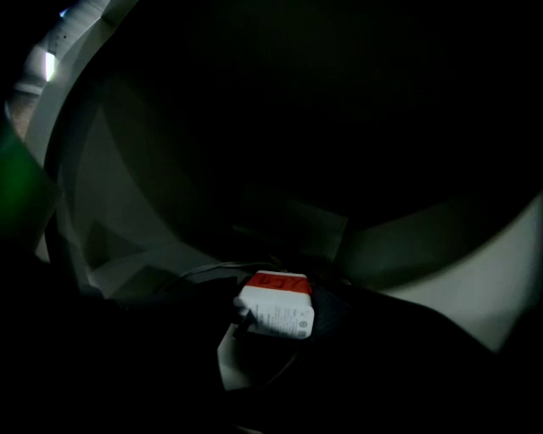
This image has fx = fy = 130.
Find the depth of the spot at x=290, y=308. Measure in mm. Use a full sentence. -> The distance between the lens and the spot at x=290, y=308 is 73 millimetres.
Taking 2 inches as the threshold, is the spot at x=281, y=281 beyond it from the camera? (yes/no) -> yes
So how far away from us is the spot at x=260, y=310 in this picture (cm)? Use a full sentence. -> In camera coordinates, the spot at x=260, y=310 has a depth of 7.5 centimetres.
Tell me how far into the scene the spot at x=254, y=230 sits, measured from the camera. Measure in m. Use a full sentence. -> From the lens, the spot at x=254, y=230 is about 0.373 metres away.
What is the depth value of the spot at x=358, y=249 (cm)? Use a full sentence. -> The z-distance from the camera to the spot at x=358, y=249 is 23.2 centimetres.
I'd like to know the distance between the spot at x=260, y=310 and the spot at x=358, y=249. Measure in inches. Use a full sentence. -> As the crow flies, the spot at x=260, y=310 to the spot at x=358, y=249 is 9.5 inches.
